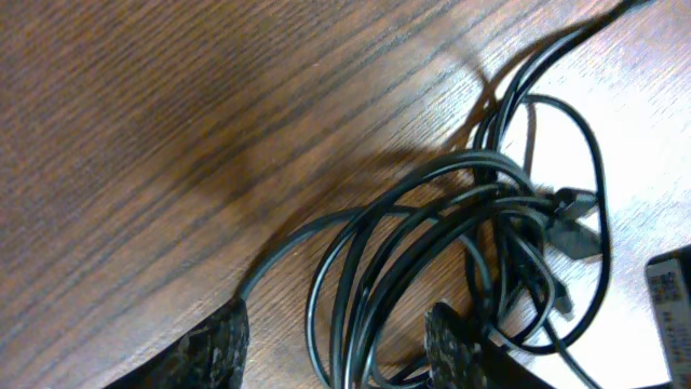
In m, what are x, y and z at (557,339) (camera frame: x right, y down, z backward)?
(0.096, 0.066, -0.158)

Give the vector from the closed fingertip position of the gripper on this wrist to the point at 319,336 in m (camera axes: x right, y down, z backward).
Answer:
(-0.009, 0.020, -0.039)

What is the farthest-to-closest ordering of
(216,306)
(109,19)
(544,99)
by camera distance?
1. (544,99)
2. (216,306)
3. (109,19)

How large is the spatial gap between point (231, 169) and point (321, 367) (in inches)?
3.21

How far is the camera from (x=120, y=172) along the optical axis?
105 millimetres

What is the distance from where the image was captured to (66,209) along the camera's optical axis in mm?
102

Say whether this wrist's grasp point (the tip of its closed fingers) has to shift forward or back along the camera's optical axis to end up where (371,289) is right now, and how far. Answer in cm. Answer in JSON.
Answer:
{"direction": "forward", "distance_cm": 3.4}

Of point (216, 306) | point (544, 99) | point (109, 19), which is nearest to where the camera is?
point (109, 19)

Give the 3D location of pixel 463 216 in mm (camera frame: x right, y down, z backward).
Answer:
(44, 8, -132)

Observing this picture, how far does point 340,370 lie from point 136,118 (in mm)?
110

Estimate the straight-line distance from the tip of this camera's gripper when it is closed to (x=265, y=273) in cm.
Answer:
4.0

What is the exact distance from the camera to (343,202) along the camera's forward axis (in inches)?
5.00

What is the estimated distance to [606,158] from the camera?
161 mm

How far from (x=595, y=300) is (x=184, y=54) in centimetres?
20.8

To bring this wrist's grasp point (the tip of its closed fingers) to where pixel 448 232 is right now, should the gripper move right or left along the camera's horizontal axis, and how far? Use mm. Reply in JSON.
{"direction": "right", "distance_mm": 39}

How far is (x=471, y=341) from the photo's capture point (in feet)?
0.232

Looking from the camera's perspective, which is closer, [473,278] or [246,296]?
[246,296]

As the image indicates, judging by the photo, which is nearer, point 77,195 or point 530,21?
point 77,195

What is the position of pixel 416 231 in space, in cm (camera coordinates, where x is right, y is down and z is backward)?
(2.8, 1.5, -13.9)

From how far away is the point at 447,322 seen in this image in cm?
8.1

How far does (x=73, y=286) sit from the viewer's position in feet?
0.349

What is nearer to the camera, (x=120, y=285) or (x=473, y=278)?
(x=120, y=285)

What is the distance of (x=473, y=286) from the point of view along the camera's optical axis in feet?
0.490

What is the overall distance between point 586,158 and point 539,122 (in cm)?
3.3

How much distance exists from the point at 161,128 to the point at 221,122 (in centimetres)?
1.8

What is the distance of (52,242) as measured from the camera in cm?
10.3

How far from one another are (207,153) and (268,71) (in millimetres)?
32
